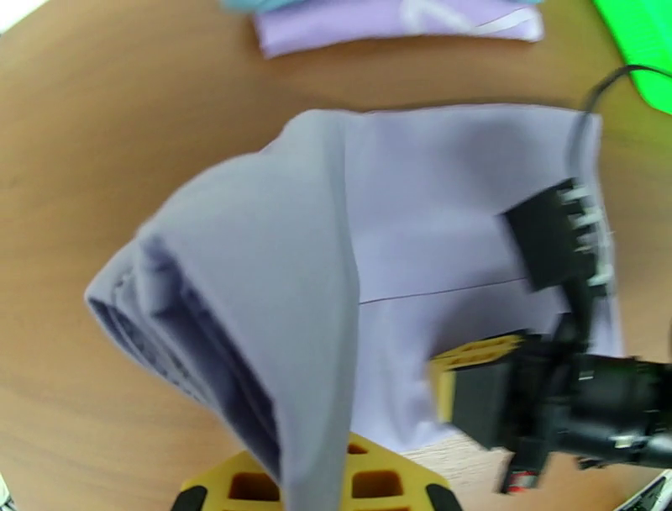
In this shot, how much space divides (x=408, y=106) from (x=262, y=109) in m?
0.100

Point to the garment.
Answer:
(277, 278)

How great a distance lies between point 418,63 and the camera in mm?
220

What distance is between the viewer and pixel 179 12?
0.223 meters

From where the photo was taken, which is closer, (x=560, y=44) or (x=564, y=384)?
(x=564, y=384)

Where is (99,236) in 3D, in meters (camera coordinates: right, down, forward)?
(-0.164, -0.022, 0.224)

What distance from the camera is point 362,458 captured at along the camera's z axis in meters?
0.073

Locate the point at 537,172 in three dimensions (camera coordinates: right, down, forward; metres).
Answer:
(0.160, -0.069, 0.216)

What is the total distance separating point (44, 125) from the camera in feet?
0.738

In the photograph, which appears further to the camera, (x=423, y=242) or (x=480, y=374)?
(x=423, y=242)

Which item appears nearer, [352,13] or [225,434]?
[352,13]

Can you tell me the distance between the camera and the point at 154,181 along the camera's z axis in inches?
8.79

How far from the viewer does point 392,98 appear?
0.221 m

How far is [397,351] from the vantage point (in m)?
0.217

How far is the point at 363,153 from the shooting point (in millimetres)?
215

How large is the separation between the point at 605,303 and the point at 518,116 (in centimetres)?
16.8

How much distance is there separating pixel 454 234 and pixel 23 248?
1.153 ft

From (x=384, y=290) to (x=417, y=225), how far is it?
46 millimetres
